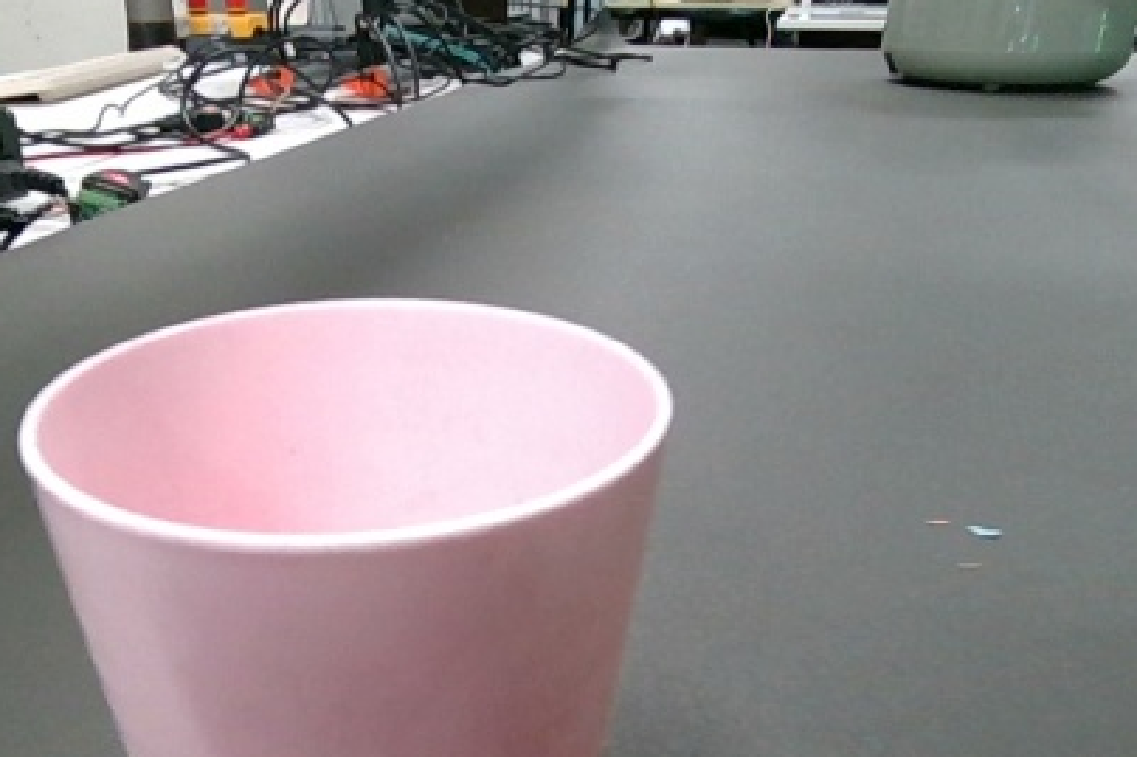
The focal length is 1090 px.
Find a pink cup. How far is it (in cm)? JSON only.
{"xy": [353, 648], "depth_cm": 10.4}
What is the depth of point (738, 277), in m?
0.480
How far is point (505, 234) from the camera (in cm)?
55.8
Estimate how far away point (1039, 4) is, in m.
1.036
